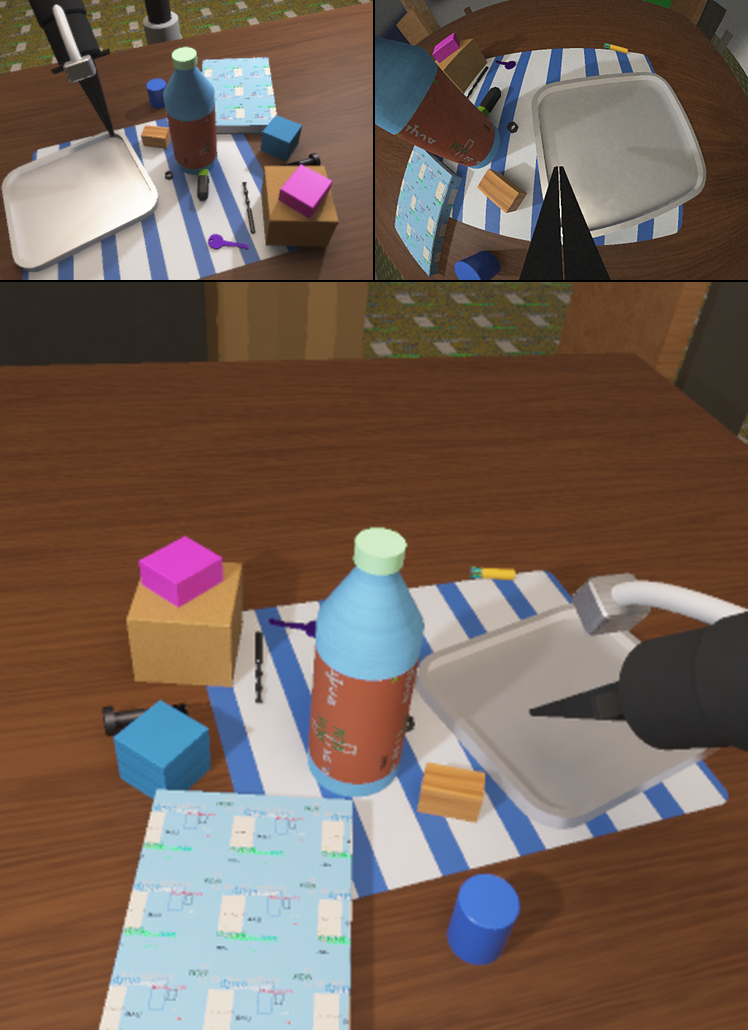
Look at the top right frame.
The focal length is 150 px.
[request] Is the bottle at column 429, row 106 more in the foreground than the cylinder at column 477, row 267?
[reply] yes
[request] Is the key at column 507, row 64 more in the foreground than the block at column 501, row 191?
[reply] no
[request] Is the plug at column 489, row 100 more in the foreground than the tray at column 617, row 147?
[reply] no
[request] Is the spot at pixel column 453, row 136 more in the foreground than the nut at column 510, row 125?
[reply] yes
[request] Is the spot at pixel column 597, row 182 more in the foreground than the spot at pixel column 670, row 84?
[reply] yes
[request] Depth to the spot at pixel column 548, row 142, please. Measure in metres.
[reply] 0.171 m
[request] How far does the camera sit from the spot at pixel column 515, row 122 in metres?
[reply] 0.188 m
